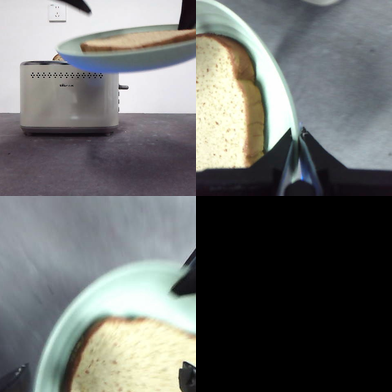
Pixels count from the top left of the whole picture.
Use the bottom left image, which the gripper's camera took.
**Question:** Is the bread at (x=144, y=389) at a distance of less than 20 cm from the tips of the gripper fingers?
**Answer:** yes

